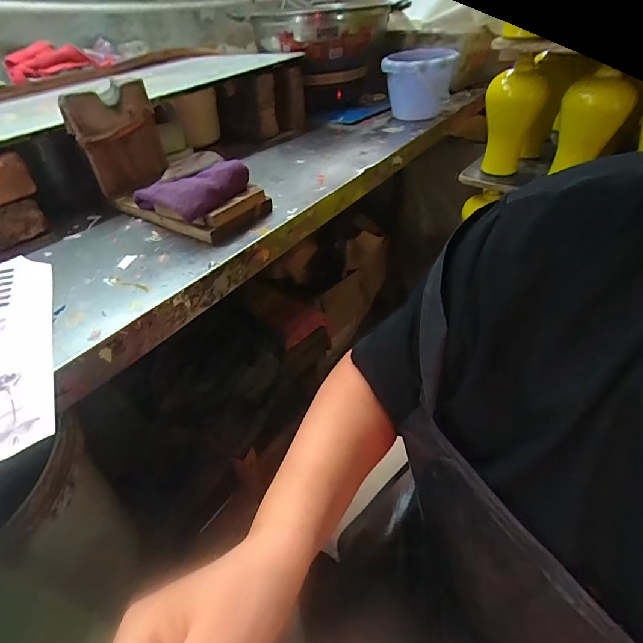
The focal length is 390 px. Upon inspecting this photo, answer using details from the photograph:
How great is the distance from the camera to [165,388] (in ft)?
2.323

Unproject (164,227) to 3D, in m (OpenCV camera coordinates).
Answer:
(-0.219, -0.130, 0.537)

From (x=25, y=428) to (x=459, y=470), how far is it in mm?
314

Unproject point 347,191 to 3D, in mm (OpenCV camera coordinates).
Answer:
(43, -218, 645)

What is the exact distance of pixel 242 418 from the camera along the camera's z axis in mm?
647

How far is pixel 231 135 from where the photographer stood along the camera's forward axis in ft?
2.784

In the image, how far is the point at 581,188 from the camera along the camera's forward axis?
19.6 centimetres

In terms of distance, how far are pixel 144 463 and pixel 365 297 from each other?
0.685 meters

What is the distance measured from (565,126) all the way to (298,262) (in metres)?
0.576

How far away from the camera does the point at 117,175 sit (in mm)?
562

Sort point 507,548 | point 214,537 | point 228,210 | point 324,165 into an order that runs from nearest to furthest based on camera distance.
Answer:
point 507,548
point 228,210
point 324,165
point 214,537

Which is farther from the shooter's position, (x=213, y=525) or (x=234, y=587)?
(x=213, y=525)

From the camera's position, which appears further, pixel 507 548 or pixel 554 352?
pixel 507 548

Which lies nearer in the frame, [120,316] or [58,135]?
[120,316]

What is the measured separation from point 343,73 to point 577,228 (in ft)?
3.738

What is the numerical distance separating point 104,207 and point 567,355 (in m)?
0.640

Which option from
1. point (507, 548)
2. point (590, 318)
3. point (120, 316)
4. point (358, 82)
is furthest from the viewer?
point (358, 82)

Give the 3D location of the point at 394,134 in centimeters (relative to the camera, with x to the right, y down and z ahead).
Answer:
(16.7, -42.9, 88.6)

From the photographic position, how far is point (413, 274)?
1.226m

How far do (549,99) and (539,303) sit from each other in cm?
72.5

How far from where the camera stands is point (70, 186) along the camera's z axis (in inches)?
22.65

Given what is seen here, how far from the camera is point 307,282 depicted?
968 mm

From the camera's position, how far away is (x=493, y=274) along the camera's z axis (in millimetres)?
237
